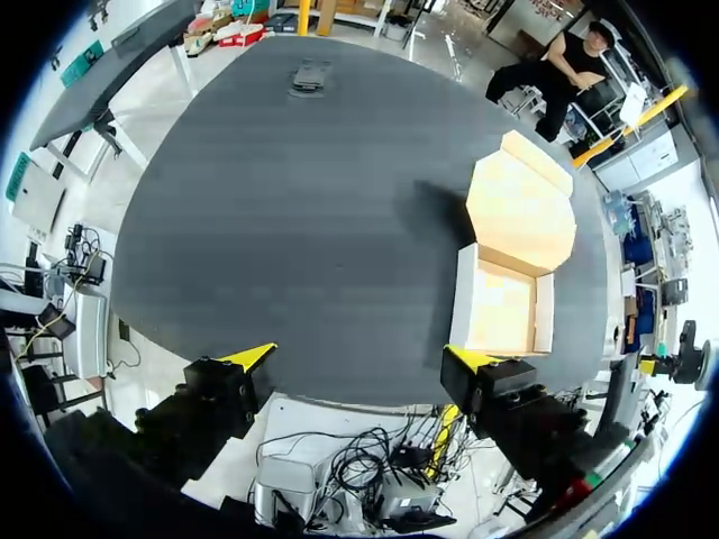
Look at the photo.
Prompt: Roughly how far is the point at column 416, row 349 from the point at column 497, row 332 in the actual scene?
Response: That's roughly 14.0cm.

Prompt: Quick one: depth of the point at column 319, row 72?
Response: Close to 32.3cm.

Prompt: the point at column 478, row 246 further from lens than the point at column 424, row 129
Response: no

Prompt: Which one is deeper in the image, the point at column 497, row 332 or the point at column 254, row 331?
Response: The point at column 497, row 332 is the farther one.

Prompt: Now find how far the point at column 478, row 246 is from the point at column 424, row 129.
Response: I'd say 23.0cm.

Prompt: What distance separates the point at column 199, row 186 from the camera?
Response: Around 26.0cm.

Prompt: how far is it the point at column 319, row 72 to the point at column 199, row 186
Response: roughly 29.1cm

